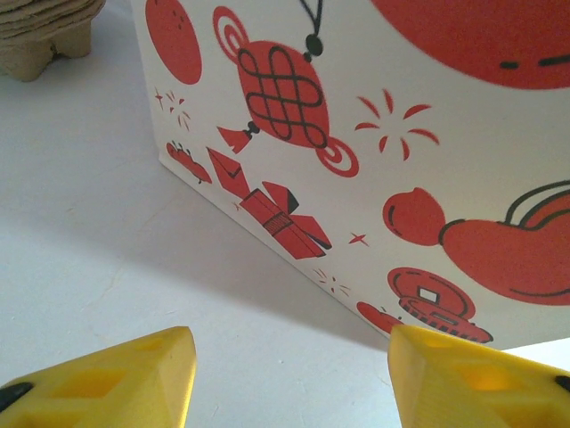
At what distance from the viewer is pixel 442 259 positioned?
0.405 ft

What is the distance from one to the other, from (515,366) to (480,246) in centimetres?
4.9

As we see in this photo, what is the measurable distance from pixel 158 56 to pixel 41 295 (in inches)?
5.39

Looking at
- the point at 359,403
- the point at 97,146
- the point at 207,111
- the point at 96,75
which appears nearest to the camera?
the point at 207,111

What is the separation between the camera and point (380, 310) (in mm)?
179

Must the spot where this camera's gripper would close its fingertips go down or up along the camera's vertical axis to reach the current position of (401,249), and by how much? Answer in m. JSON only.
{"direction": "up", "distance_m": 0.021}

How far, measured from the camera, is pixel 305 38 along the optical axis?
0.10 m

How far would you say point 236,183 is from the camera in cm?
18.5

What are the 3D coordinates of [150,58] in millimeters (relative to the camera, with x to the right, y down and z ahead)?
(-61, -70, 157)

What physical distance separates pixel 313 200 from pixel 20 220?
173mm

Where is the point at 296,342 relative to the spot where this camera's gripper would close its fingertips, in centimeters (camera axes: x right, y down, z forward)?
(0.4, 3.6, 9.8)

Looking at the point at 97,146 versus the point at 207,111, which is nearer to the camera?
the point at 207,111

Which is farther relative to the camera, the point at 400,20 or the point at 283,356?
the point at 283,356

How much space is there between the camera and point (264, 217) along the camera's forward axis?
19.1 cm

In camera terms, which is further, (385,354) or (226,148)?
(385,354)

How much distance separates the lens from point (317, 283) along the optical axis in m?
0.21

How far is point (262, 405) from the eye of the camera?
0.572ft

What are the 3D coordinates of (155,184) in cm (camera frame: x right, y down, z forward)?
(-8.4, -1.9, 22.7)

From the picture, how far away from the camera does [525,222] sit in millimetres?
96

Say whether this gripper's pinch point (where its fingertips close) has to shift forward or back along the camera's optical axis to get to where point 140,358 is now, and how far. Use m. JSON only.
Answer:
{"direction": "back", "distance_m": 0.020}

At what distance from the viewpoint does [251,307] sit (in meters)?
0.20

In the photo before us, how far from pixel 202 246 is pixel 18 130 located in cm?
14.9

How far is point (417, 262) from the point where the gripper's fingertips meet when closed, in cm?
6.5

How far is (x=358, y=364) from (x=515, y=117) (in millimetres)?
154

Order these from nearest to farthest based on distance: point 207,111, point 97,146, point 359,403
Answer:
point 207,111
point 359,403
point 97,146

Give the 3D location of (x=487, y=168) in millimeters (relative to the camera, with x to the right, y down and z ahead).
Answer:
(54, -12, 92)

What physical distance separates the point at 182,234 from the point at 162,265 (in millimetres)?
22
